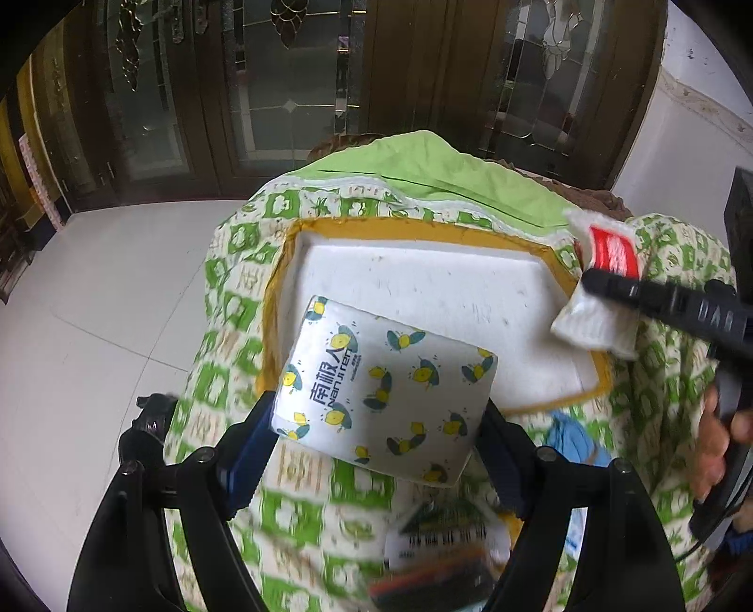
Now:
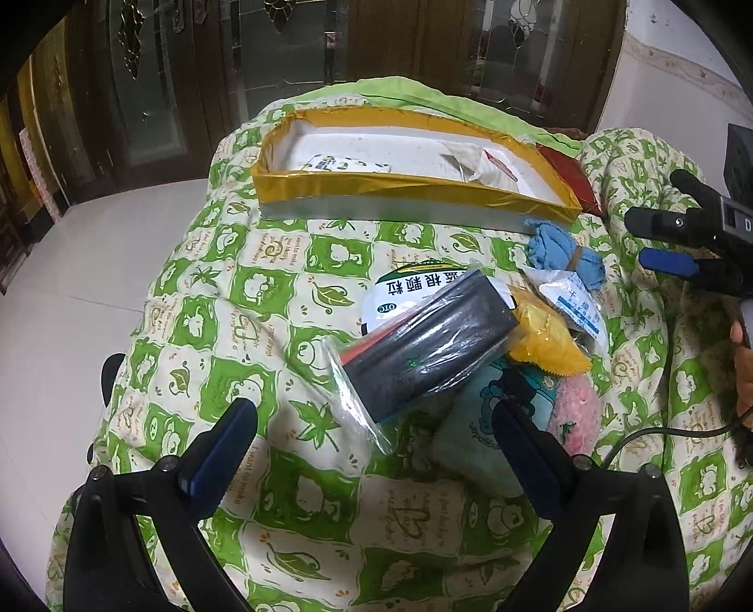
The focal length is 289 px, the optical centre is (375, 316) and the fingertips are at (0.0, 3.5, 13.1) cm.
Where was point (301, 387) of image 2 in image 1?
[340, 607]
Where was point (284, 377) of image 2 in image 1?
[326, 601]
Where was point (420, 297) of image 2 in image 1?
[436, 554]
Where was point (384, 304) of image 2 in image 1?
[405, 552]
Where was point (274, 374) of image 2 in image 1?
[318, 598]
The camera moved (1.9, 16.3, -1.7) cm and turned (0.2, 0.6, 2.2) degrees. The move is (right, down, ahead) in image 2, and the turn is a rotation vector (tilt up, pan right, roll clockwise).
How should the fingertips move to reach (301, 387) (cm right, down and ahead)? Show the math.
Match in image 1: (340, 607)
Lens distortion: too large to triangulate
Depth by eye ≈ 13.9 cm
Right of the camera ≈ -3.7 cm
Down from the camera ≈ 3.6 cm
Offset = (right, down, depth) − fingertips = (-3.7, 3.6, 13.9) − (0.0, 3.5, 13.1) = (-3.7, 0.1, 0.8) cm
Would the fingertips close on that exact spot? maybe
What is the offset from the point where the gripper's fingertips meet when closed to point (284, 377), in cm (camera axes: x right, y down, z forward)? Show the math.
Match in image 1: (326, 601)
Lens distortion: too large to triangulate
Depth by eye ≈ 14.0 cm
Right of the camera ≈ -4.6 cm
Down from the camera ≈ 3.1 cm
Offset = (right, down, depth) − fingertips = (-4.6, 3.1, 14.0) − (0.0, 3.5, 13.1) = (-4.6, -0.4, 0.9) cm
Would the fingertips close on that exact spot? maybe
